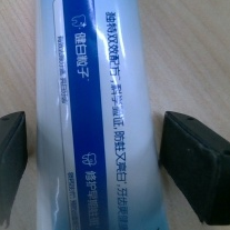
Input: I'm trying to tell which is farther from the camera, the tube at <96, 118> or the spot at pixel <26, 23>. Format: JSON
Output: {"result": "spot at pixel <26, 23>"}
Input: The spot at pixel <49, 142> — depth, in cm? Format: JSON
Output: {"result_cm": 8.9}
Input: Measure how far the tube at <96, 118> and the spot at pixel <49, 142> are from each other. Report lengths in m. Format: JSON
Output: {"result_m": 0.020}
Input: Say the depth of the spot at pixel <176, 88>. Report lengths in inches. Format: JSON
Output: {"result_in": 4.6}
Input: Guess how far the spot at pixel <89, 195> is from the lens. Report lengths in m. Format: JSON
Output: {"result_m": 0.089}
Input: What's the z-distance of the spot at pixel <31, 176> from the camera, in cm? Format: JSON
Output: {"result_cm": 10.5}
